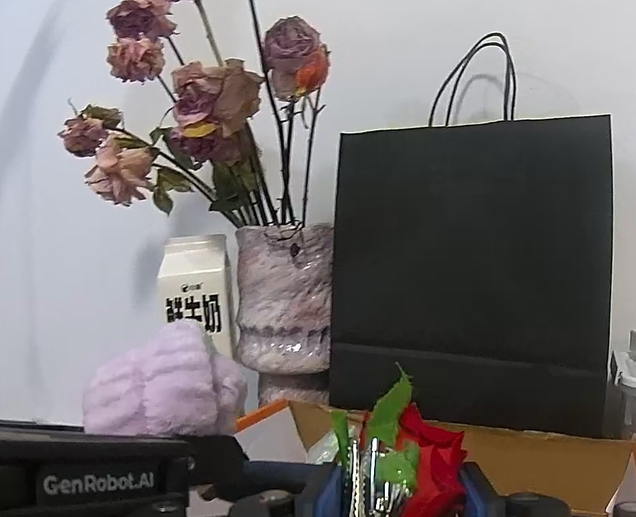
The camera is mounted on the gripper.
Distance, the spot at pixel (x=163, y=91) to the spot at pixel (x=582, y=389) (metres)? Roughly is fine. 0.72 m
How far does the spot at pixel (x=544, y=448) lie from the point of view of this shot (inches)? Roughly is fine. 13 in
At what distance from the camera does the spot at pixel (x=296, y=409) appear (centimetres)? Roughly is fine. 46 cm
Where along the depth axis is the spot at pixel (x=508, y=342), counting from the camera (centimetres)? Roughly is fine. 37 cm
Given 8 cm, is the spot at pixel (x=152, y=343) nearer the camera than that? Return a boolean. false
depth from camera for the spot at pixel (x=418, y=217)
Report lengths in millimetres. 420 mm
